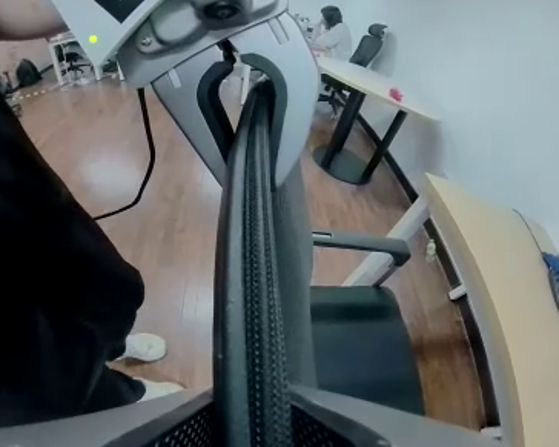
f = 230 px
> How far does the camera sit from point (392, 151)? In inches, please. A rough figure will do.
95 in
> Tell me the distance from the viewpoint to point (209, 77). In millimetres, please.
128 mm
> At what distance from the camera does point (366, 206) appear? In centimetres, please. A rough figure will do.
185 cm
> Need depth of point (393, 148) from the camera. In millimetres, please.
2403 mm
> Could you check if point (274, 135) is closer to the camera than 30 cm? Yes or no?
yes
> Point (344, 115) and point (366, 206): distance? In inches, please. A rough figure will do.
29 in
